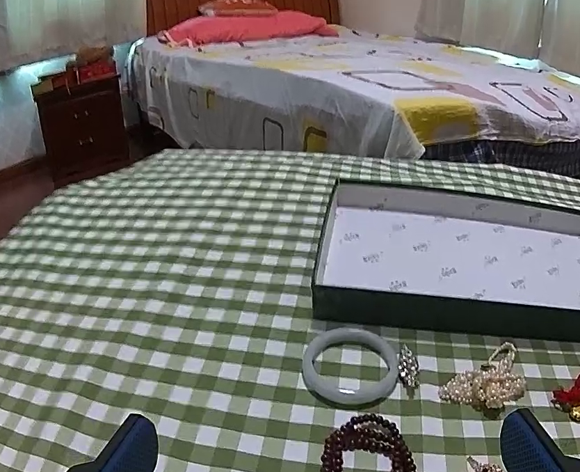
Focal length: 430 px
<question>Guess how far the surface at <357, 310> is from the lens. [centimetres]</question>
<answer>It's roughly 32.6 centimetres from the lens.</answer>
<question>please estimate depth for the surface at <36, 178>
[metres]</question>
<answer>Depth: 2.082 metres.</answer>
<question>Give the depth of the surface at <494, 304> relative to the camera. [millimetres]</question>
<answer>About 297 millimetres from the camera.</answer>
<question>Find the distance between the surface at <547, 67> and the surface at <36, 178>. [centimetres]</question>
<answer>About 267.7 centimetres, straight-line.</answer>
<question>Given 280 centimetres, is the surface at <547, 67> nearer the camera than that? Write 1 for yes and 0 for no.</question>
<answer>1</answer>
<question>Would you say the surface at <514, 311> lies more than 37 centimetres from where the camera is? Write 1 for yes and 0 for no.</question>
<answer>0</answer>
